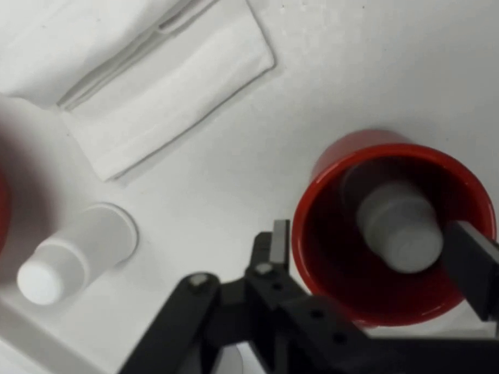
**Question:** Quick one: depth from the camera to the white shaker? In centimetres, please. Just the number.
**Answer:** 23.0

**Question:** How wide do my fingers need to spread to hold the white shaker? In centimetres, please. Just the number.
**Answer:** 3.6

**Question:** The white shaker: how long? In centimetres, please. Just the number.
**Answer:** 7.9

